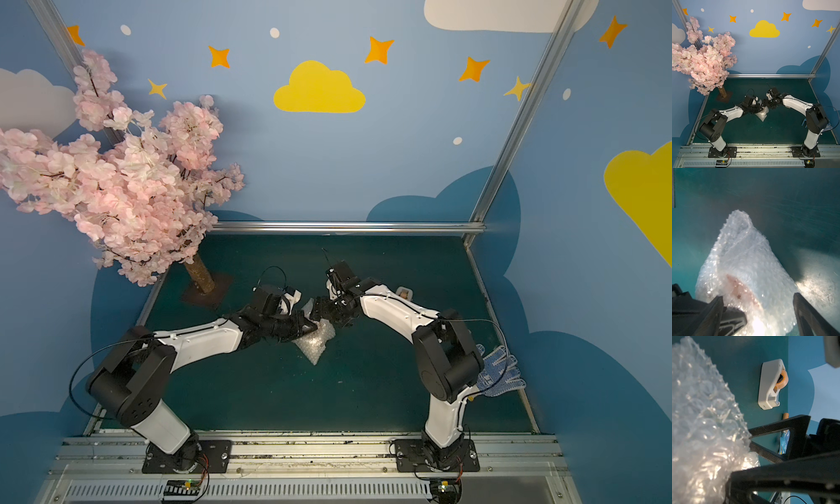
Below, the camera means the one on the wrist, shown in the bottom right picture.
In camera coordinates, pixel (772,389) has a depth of 29.5 cm.
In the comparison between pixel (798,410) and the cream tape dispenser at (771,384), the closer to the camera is the cream tape dispenser at (771,384).
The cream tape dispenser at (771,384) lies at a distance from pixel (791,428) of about 17.9 cm.
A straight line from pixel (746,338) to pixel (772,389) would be 12.2 cm long.
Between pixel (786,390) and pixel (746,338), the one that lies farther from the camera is pixel (786,390).
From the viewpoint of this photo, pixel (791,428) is 13.1 cm away.
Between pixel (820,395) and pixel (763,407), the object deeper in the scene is pixel (820,395).
